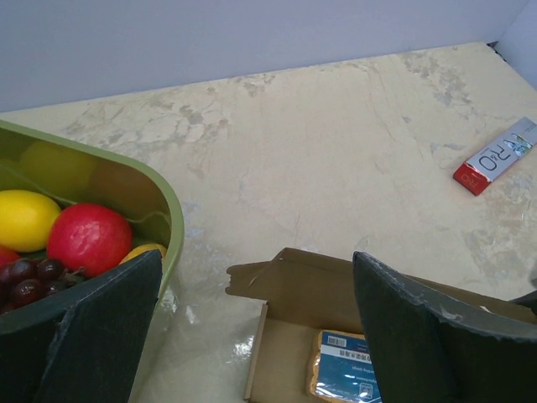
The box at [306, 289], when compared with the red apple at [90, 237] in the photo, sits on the right.
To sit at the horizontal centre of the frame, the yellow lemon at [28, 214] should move right.
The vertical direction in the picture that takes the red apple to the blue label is down.
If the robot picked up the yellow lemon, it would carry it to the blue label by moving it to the right in the frame.
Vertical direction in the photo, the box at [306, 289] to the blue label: down.
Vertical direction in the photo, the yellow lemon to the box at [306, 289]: down.
